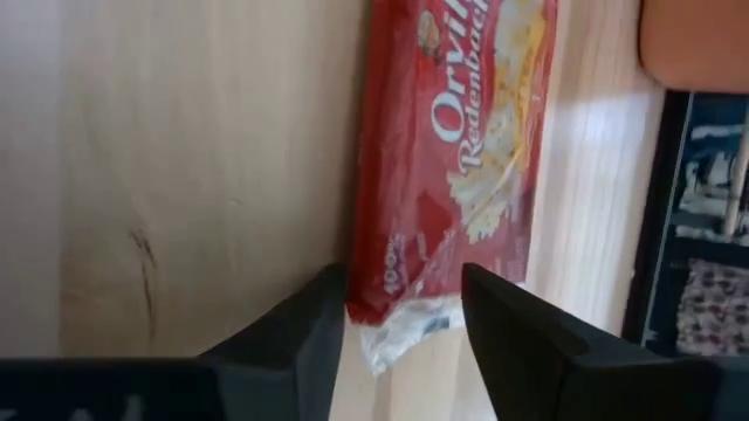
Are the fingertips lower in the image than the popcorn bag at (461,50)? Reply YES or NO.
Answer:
YES.
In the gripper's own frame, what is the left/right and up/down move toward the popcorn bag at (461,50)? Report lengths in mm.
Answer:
Go 15 mm to the right and 61 mm up.
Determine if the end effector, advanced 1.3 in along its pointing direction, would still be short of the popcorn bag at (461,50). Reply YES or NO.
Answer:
NO
